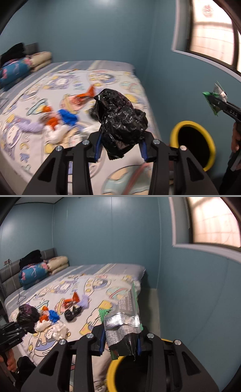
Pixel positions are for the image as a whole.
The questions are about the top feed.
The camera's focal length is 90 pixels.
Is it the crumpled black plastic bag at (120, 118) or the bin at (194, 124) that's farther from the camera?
the bin
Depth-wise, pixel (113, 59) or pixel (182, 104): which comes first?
pixel (182, 104)
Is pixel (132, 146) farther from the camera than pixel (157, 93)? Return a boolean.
false
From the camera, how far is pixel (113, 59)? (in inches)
about 62.7 inches
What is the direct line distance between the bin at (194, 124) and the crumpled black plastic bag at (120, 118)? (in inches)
about 18.7 inches
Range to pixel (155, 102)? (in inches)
about 45.8 inches
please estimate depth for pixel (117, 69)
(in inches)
about 44.1 inches
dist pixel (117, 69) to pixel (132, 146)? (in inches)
about 44.5 inches
